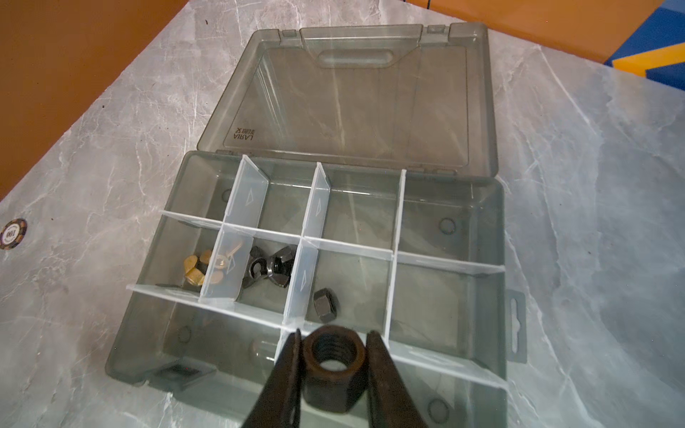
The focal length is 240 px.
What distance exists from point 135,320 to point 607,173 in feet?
1.461

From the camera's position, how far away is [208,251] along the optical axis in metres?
0.258

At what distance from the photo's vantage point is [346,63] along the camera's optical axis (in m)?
0.309

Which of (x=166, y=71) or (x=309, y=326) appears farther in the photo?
(x=166, y=71)

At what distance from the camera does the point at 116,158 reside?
335 millimetres

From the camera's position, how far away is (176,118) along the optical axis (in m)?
0.337

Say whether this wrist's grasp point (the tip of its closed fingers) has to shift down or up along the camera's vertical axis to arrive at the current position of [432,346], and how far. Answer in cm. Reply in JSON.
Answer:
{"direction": "down", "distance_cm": 6.0}

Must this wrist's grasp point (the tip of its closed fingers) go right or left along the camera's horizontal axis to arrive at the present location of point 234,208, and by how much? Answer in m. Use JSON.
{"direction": "left", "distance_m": 0.089}

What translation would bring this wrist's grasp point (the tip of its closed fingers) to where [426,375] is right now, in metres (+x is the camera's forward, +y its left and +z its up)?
(0.101, -0.076, -0.078)

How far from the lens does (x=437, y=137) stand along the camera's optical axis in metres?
0.257

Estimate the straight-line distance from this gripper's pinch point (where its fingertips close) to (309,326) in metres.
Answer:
0.119

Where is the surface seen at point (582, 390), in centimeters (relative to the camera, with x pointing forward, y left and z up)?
(17.9, -18.5, -12.8)

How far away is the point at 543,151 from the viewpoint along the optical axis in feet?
0.771

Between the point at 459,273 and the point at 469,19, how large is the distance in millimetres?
291

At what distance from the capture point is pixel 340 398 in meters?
0.068

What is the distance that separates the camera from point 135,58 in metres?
0.396

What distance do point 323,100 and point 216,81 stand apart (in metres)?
0.168

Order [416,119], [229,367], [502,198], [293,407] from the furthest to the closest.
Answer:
[416,119] → [229,367] → [502,198] → [293,407]

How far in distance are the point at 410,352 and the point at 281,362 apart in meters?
0.137

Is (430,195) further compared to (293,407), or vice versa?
(430,195)

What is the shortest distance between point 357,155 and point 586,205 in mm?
214

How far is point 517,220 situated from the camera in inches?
8.68

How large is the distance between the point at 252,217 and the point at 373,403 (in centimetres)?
21.1

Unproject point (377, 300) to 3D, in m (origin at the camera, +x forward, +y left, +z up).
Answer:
(0.219, -0.039, -0.080)

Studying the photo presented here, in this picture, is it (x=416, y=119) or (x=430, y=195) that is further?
(x=416, y=119)

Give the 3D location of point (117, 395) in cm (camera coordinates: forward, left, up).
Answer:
(23.9, 21.6, -17.6)

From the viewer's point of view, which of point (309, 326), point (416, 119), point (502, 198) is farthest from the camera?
point (416, 119)
